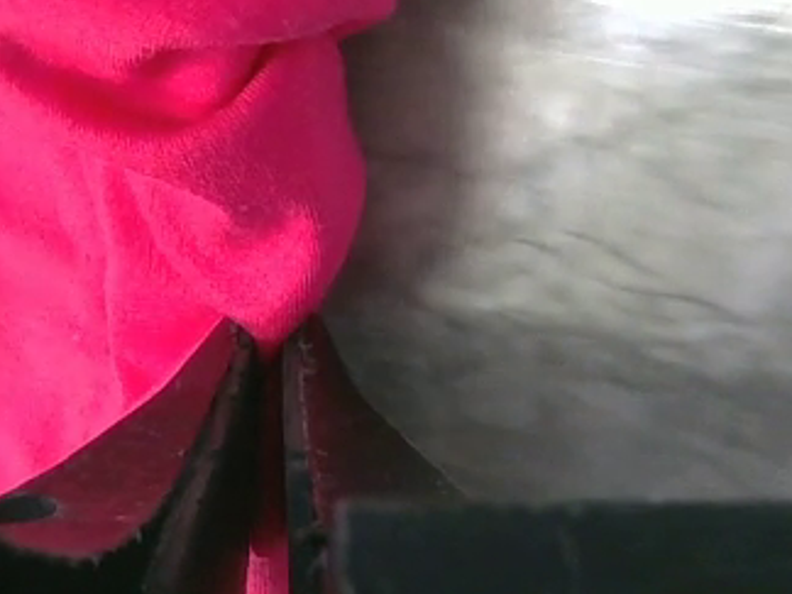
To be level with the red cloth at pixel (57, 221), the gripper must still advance 0.02 meters.
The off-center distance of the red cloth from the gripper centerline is 0.04 meters to the left.
